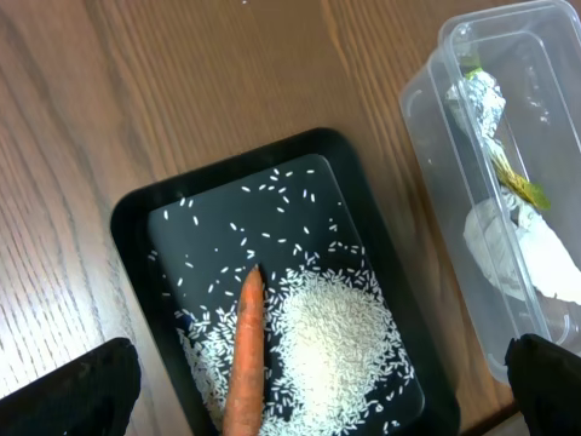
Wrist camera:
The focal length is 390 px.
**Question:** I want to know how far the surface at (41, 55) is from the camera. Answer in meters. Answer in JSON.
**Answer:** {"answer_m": 0.310}

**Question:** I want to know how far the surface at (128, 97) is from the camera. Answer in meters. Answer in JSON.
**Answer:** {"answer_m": 0.318}

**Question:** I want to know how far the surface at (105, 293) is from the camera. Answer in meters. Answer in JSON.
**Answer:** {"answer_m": 0.299}

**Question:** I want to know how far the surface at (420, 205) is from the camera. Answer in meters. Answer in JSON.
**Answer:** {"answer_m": 0.353}

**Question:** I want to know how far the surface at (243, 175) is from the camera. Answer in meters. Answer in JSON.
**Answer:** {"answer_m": 0.324}

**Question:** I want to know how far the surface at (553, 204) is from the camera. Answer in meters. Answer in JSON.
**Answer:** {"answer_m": 0.349}

